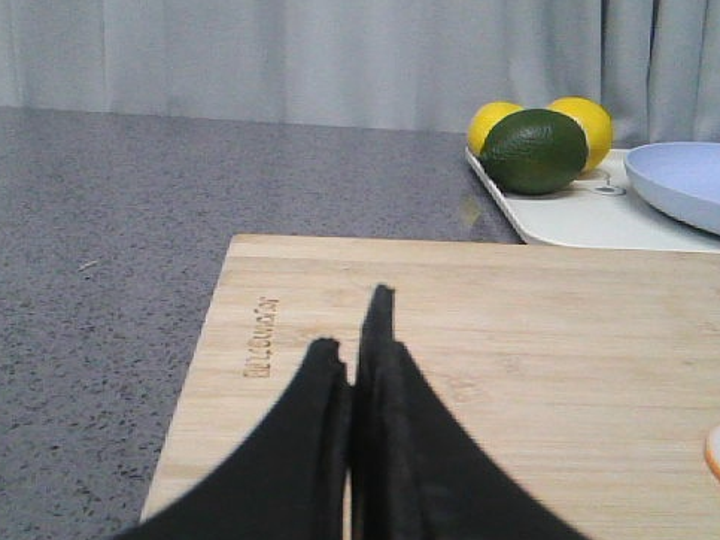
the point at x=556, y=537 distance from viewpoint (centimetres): 6.6
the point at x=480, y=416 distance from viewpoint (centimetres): 26.3
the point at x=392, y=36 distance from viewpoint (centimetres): 73.9
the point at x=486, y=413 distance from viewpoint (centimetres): 26.5
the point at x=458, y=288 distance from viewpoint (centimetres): 36.4
